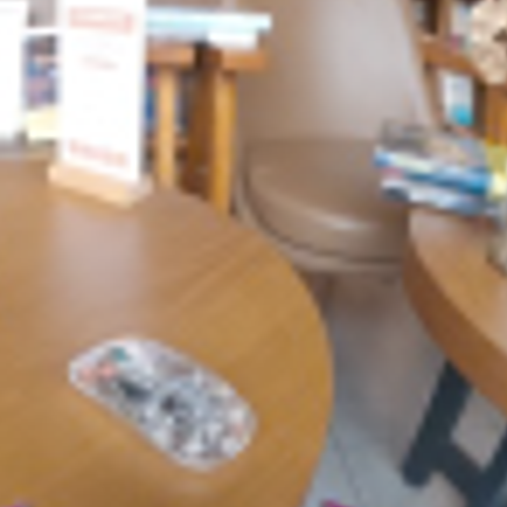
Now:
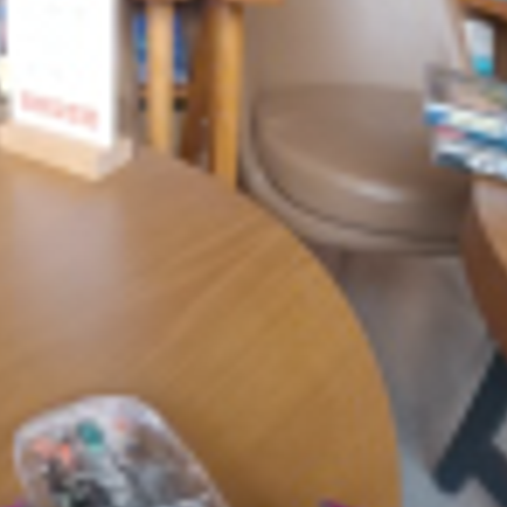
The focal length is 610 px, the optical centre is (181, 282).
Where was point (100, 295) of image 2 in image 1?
[136, 278]
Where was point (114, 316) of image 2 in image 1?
[146, 289]
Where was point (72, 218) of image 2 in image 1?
[112, 231]
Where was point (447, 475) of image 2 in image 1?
[414, 472]
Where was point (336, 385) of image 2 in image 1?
[292, 330]
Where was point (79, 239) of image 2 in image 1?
[118, 244]
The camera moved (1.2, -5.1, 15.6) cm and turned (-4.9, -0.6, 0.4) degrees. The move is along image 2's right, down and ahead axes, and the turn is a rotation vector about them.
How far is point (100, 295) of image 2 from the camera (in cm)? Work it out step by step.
In image 1: (136, 278)
Lens distortion: small
Corrected for the turn = (136, 278) rotated by (4.9, 0.6, -0.4) degrees = (142, 226)
Shift in y = 226 − 295 = -69 px
Pixels from centre = 226 − 282 = -56 px
Depth = (focal length × move down − pixels from centre × move ahead) / shift = (610 × (-5.1) − (-56) × 15.6) / (-69) = (-3111 − (-873.6)) / (-69) = -2237.4 / (-69) = 32.4 cm
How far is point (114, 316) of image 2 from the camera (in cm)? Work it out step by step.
In image 1: (146, 289)
Lens distortion: small
Corrected for the turn = (146, 289) rotated by (4.9, 0.6, -0.4) degrees = (152, 237)
Shift in y = 237 − 316 = -79 px
Pixels from centre = 237 − 282 = -45 px
Depth = (focal length × move down − pixels from centre × move ahead) / shift = (610 × (-5.1) − (-45) × 15.6) / (-79) = (-3111 − (-702)) / (-79) = -2409 / (-79) = 30.5 cm
